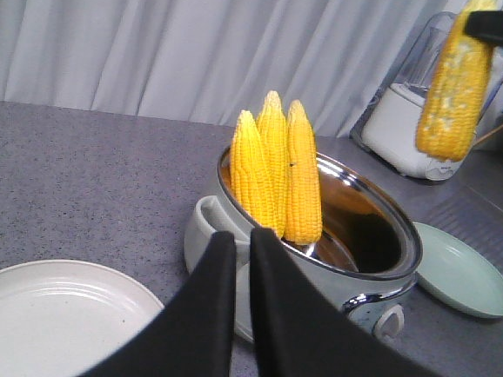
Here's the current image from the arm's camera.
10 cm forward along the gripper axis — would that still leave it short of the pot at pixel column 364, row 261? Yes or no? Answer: Yes
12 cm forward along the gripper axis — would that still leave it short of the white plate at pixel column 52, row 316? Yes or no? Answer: Yes
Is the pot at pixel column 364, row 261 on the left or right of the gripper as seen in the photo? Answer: Right
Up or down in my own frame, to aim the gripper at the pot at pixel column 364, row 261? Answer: Down
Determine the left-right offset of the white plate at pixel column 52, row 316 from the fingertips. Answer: 6.3 in to the left
